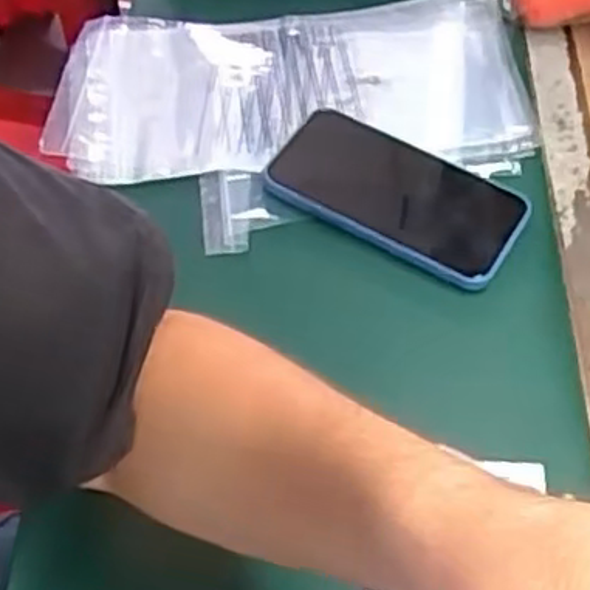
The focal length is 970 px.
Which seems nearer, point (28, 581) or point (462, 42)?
point (28, 581)

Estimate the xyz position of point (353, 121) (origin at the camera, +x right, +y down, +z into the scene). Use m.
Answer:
(0.041, -0.120, 0.660)

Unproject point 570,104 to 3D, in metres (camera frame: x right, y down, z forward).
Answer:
(0.198, -0.137, 0.683)

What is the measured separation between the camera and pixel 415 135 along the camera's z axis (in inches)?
26.10

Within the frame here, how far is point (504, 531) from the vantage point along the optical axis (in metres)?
0.25

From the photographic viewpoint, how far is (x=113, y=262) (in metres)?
0.41

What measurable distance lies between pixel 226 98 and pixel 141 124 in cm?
6.3

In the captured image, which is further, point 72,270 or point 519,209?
point 519,209

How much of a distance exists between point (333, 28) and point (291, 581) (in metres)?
0.42

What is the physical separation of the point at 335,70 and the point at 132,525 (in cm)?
37.1

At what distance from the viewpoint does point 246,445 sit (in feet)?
1.19

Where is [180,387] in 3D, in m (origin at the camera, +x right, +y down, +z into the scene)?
(-0.047, 0.038, 0.403)

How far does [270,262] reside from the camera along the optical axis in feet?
1.98

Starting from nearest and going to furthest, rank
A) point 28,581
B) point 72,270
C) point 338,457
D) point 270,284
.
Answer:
1. point 338,457
2. point 72,270
3. point 28,581
4. point 270,284

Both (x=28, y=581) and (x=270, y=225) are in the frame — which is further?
(x=270, y=225)

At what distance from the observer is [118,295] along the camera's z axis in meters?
0.41

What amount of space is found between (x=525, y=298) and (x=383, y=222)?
0.325 feet

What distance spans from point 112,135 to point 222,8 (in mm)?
156

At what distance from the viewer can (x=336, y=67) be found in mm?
701

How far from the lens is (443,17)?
2.378 ft

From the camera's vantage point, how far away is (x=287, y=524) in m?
0.35

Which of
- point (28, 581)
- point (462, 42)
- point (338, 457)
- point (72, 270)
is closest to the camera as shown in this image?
point (338, 457)

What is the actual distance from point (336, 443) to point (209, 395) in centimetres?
8.2
